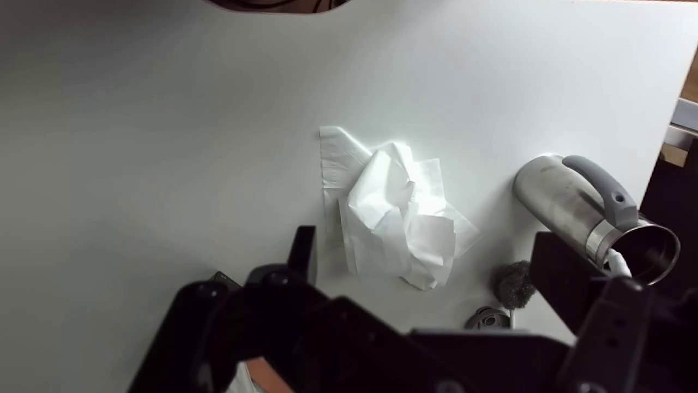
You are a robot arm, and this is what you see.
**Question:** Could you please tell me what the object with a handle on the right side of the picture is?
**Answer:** It is a metal jug with a grey handle.

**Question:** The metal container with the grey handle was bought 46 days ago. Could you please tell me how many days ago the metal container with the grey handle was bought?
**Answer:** 46 days ago

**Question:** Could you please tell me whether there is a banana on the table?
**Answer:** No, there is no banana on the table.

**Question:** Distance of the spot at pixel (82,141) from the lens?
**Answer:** 0.608 meters

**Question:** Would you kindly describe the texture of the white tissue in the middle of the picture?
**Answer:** Crumpled and creased

